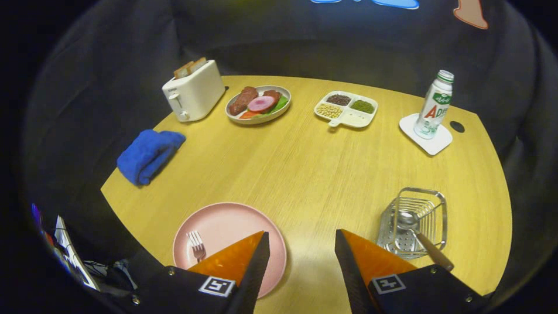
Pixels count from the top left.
> What's the distance from my viewpoint to the spot at (185, 140)?
A: 50.0 cm B: 25.3 cm
A
> Estimate, in the real 3D scene, the distance from the spot at (188, 198) to the spot at (440, 55).
A: 84.7 cm B: 42.5 cm
A
> Is the spot at (372, 113) nearer the camera than the spot at (458, 158) is?
A: Yes B: No
B
> how far away is the spot at (210, 164) from the camera in this shot
A: 12.4 cm B: 41.3 cm C: 75.4 cm D: 22.6 cm
B
> Find the distance between the spot at (372, 113) and the spot at (210, 164).
A: 63.6 cm B: 18.4 cm C: 27.8 cm D: 42.0 cm
D
